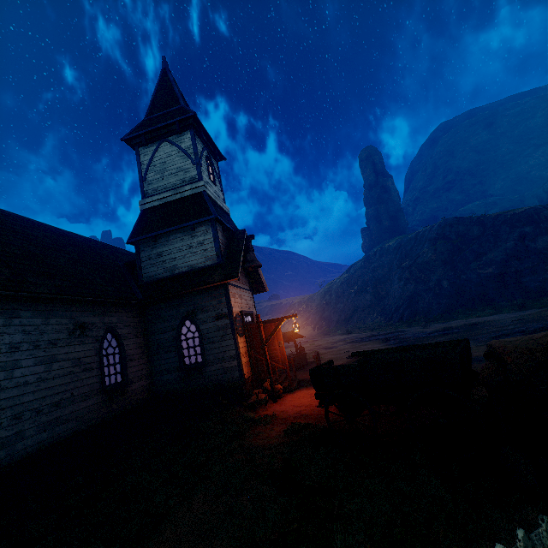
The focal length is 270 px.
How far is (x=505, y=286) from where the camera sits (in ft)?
87.5

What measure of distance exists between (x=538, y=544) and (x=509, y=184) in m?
99.2

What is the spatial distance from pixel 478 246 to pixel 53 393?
3878cm

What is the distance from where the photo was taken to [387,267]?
47531 millimetres

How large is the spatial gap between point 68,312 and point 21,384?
7.77ft

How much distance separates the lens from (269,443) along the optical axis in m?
6.80

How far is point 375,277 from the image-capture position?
4822cm

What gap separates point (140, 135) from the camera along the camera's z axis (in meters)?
13.9

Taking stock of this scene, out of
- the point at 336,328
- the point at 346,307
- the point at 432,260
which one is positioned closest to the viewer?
the point at 432,260

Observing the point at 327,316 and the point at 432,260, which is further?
the point at 327,316

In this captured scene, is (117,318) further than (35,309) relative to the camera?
Yes

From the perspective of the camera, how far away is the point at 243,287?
1421cm

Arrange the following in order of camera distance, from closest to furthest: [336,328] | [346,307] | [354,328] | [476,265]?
[476,265] → [354,328] → [336,328] → [346,307]

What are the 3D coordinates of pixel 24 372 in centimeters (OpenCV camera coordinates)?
(-639, 253, 702)

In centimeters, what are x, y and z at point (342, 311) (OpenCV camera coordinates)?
(1204, 659, 4847)

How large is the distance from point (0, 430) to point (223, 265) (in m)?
7.82

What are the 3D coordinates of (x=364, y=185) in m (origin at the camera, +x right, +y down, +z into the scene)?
(24.07, -23.61, 73.00)

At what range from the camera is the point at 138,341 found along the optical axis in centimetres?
1137

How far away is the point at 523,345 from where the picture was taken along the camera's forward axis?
390 centimetres

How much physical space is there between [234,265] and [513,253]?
31.0 metres

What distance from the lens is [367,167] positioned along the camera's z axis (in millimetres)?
70625

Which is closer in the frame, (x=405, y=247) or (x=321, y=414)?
(x=321, y=414)

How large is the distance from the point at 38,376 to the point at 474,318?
2736 centimetres
